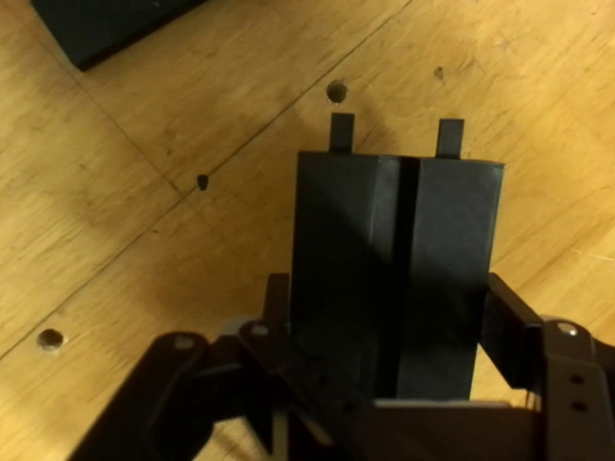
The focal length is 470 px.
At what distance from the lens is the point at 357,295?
0.494 feet

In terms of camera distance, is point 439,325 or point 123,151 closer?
point 439,325

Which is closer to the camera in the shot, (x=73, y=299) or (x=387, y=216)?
(x=387, y=216)

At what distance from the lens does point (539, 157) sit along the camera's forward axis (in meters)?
0.233

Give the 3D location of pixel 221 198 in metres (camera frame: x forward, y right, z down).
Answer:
(0.200, -0.037, -0.014)

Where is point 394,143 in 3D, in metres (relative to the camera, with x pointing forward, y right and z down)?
(0.215, 0.039, -0.040)

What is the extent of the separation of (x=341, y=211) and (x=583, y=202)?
0.524 ft

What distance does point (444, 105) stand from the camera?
0.219m

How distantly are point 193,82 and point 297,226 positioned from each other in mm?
86

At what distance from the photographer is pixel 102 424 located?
0.283 feet

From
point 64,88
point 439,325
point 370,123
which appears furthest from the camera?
point 370,123

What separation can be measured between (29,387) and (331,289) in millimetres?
137

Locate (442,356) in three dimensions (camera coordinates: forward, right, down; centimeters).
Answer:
(15.3, 4.4, 4.1)

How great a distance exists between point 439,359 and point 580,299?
0.449 feet

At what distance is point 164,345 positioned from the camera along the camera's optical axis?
11.1 centimetres

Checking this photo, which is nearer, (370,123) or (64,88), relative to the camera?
(64,88)

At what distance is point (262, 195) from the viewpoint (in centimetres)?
20.4

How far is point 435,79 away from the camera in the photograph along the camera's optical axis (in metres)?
0.216

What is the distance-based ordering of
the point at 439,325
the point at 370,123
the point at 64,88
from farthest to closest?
the point at 370,123, the point at 64,88, the point at 439,325

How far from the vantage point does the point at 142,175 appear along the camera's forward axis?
192 millimetres

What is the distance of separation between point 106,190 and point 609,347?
17.9 centimetres

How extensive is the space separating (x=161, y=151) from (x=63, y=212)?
0.046 metres

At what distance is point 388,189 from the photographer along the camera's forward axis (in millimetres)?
151
